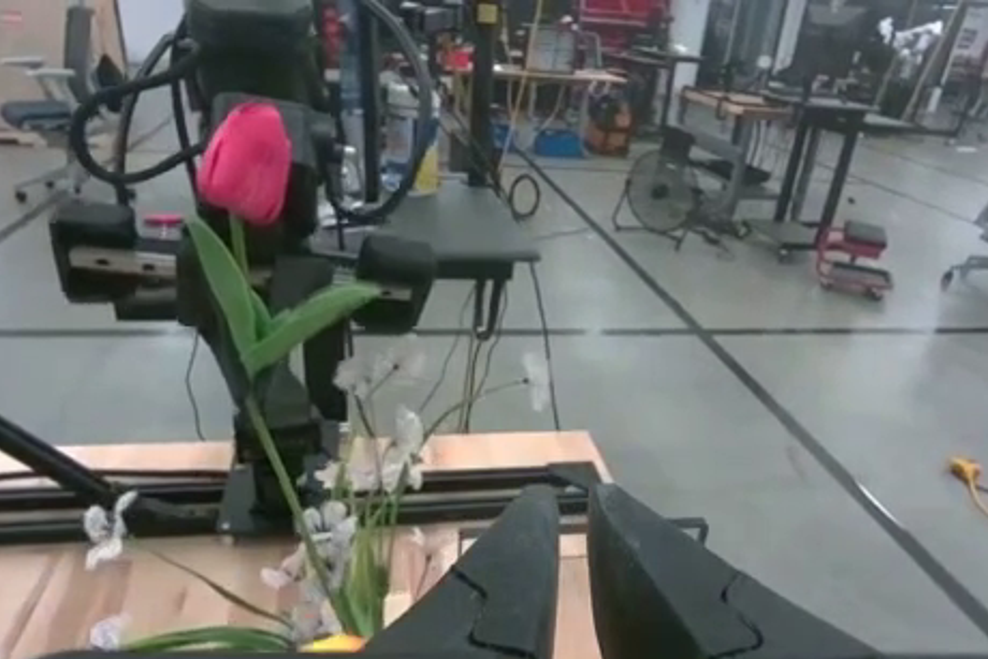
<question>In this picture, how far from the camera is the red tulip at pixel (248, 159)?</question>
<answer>Around 28.5 centimetres.</answer>
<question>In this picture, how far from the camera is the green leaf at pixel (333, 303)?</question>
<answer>Around 34.4 centimetres.</answer>
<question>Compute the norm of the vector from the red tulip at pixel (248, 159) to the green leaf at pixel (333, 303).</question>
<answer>Best guess: 8.1 centimetres.</answer>
